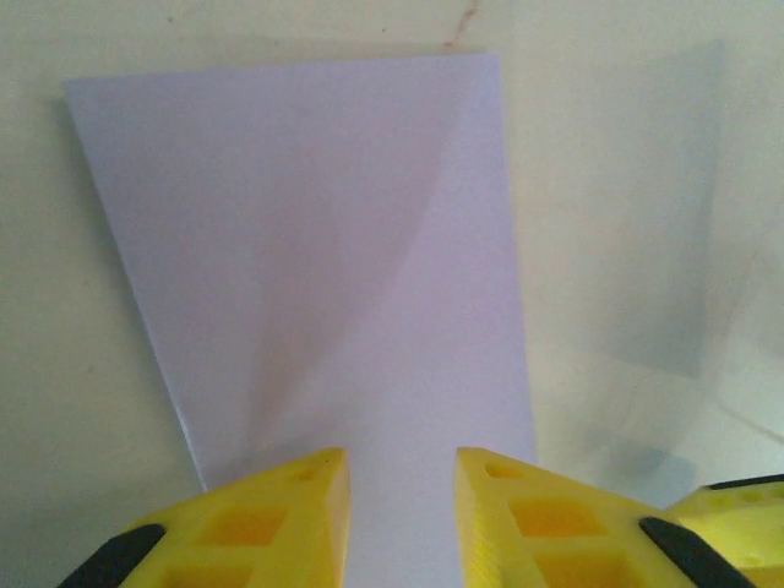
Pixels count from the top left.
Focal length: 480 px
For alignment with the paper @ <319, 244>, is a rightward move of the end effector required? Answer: No
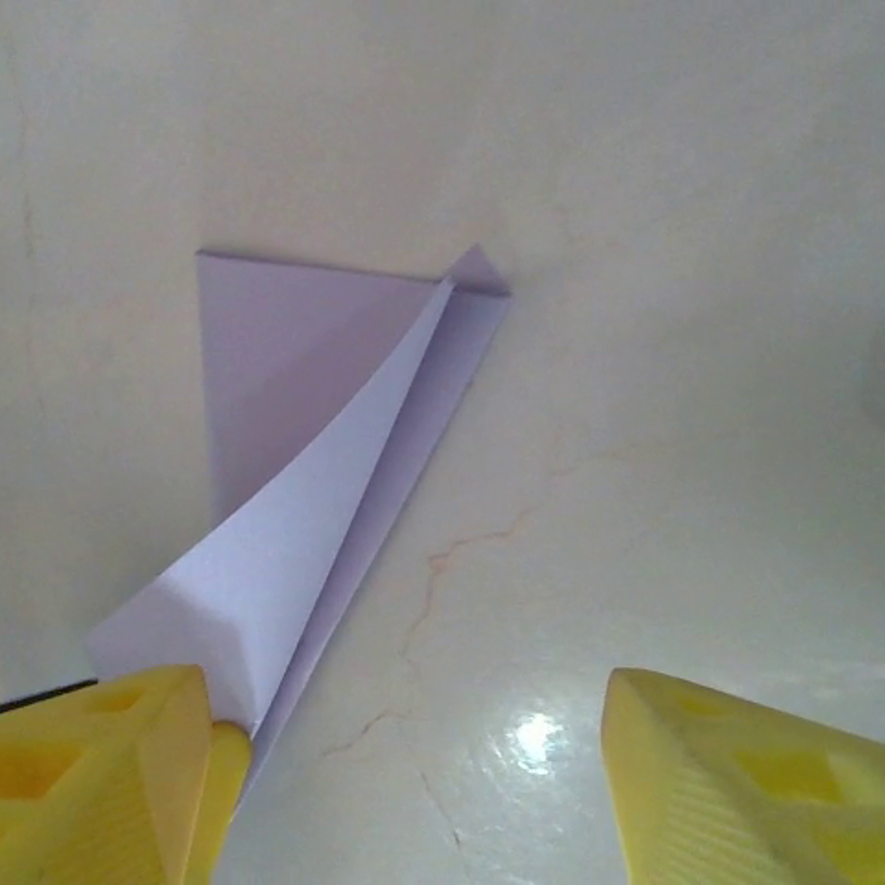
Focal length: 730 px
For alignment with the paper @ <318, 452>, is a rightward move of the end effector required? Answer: No
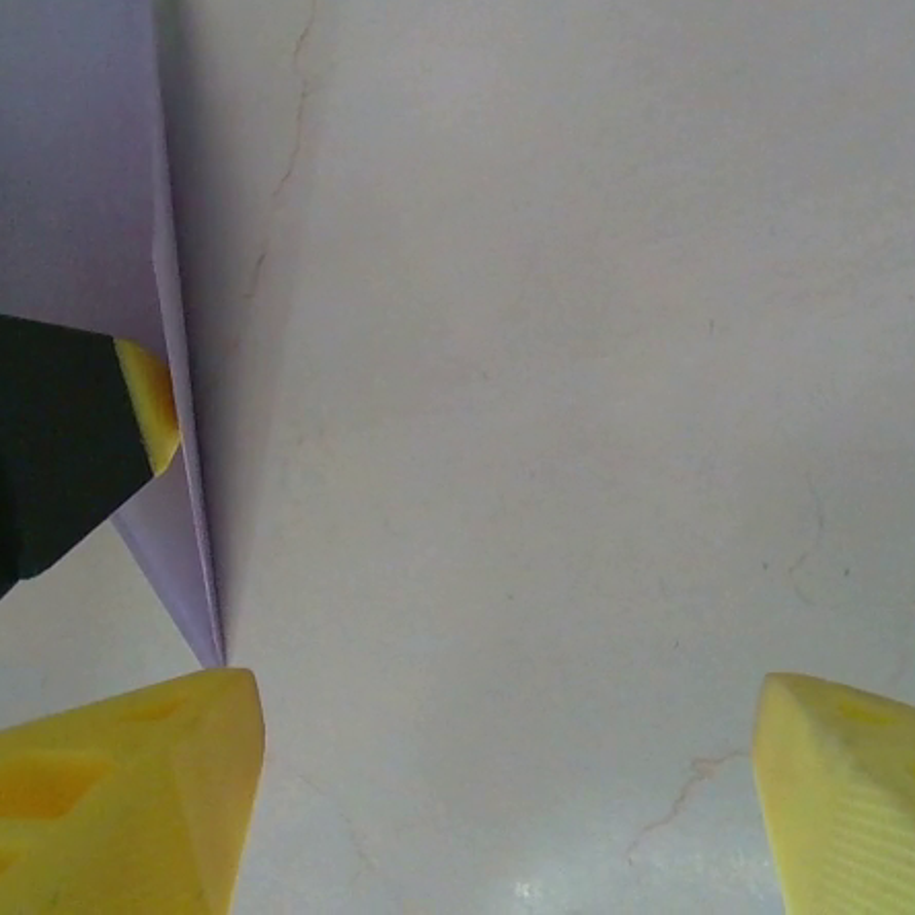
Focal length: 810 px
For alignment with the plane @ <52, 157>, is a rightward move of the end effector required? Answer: No
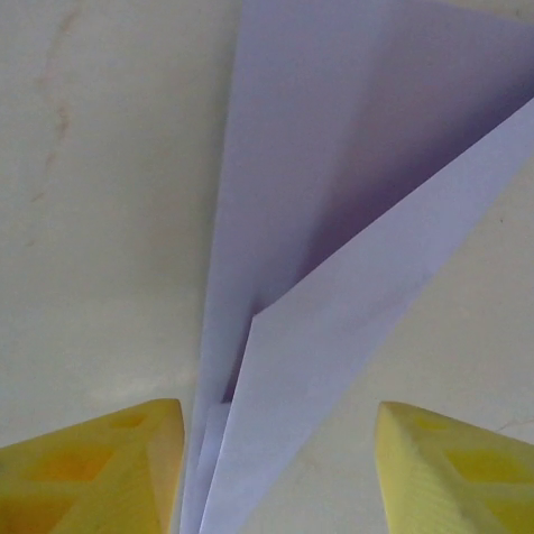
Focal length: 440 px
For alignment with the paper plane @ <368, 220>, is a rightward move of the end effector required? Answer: Yes
